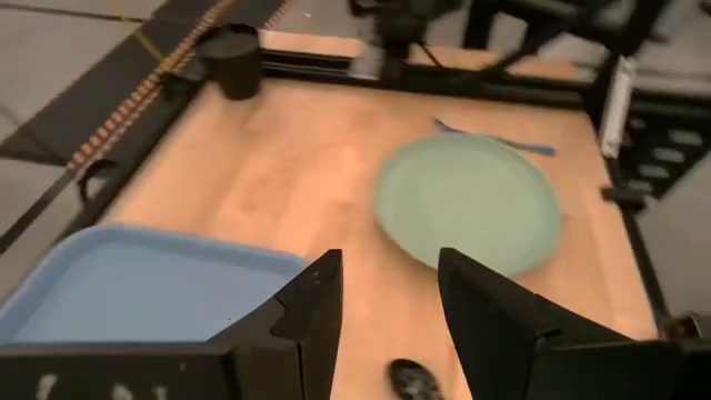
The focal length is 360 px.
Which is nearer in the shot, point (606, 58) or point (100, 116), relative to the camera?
point (606, 58)

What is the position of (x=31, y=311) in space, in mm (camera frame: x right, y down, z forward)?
(-378, 124, 412)

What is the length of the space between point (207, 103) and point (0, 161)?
6.068 feet

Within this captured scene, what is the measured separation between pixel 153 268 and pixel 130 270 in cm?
3.0

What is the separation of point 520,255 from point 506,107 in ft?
1.040

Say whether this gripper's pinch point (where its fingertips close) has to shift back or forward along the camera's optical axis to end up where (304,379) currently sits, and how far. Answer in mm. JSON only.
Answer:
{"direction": "back", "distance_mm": 48}

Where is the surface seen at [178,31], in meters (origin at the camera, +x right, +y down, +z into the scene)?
(-1.243, -1.188, 2.459)

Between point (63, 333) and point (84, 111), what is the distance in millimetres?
2055

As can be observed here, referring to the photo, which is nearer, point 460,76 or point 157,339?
point 157,339

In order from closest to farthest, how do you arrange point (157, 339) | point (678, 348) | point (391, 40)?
point (678, 348), point (157, 339), point (391, 40)

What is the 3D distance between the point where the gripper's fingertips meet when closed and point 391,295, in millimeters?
333

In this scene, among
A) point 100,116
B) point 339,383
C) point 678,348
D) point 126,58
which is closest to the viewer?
point 678,348

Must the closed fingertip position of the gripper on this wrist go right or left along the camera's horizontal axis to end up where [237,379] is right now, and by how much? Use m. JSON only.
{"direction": "left", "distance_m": 0.023}

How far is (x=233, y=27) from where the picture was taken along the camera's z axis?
0.634 meters

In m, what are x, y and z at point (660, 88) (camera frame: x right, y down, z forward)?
(0.543, -0.208, 0.640)

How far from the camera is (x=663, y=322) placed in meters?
0.398

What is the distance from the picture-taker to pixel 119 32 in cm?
252.4

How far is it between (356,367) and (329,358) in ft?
1.080

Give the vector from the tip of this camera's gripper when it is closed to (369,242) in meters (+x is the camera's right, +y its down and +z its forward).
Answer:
(0.004, 0.032, 0.365)

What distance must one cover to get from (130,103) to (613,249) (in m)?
2.300

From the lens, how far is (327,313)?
76 mm

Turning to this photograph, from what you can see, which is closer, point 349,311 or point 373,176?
point 349,311

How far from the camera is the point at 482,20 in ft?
2.875

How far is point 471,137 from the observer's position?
1.796 feet

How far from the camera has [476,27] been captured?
2.922 feet

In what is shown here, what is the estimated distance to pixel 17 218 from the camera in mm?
1543

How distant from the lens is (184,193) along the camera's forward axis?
1.735 ft
